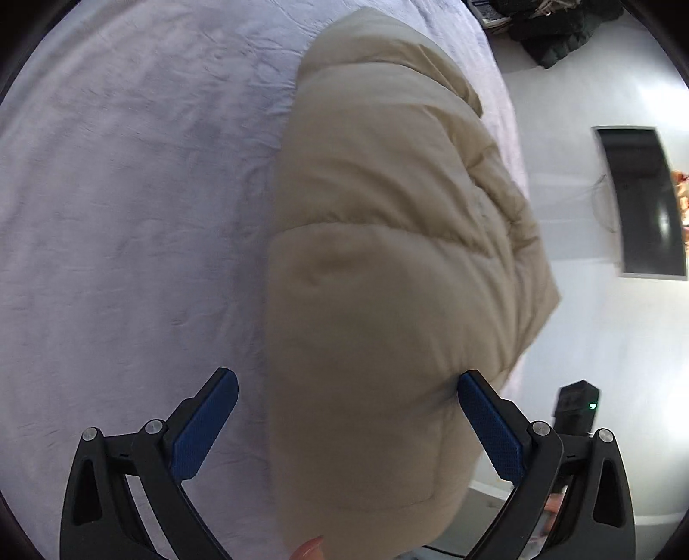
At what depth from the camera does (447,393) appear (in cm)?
10.4

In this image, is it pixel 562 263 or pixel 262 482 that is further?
pixel 562 263

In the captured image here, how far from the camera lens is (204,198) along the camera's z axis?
132 millimetres

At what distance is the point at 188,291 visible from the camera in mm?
124

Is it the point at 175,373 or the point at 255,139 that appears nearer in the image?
the point at 175,373

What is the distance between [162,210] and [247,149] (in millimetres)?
70

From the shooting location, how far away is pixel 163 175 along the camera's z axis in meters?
0.115

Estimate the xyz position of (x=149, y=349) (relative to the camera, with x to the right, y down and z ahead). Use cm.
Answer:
(-10.0, 2.7, 10.7)

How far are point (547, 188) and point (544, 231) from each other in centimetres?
24.2

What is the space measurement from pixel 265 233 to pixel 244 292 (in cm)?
3.9

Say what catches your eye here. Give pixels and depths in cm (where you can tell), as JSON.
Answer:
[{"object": "beige puffer jacket", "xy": [387, 267]}, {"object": "dark wall panel", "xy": [646, 202]}, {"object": "lavender bedspread", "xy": [128, 215], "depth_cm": 10.2}]

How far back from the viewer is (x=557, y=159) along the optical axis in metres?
0.946

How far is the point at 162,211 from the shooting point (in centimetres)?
11.6

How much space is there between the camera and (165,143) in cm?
11.4

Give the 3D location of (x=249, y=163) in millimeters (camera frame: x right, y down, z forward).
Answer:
(-63, -86, 149)

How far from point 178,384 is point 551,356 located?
1429mm

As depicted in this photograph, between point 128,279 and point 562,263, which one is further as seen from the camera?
point 562,263

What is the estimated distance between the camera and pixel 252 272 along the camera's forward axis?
14.9cm
